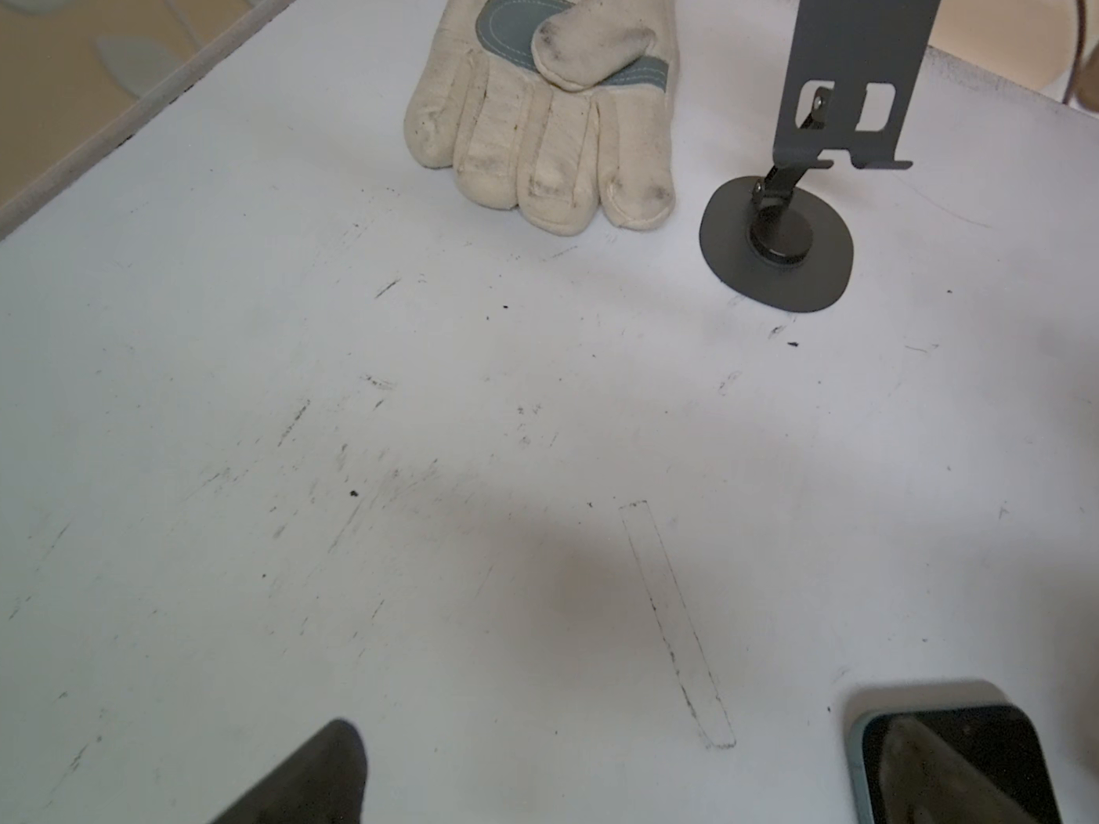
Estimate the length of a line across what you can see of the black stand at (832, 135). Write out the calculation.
Physical size ≈ 6.0 cm
Endpoints: (779, 112), (906, 168)
Size in pixels = √((906 − 779)² + (168 − 112)²) = 139 px
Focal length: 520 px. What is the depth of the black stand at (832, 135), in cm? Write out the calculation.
Distance from the camera = focal length × physical size ÷ size in pixels = 520 × 6.0 ÷ 139 = 22.4 cm
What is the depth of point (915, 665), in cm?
20.4
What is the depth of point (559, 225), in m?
0.251
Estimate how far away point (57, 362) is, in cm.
20.4
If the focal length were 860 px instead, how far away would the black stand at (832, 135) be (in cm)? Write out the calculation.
Distance from the camera = focal length × physical size ÷ size in pixels = 860 × 6.0 ÷ 139 = 37.1 cm
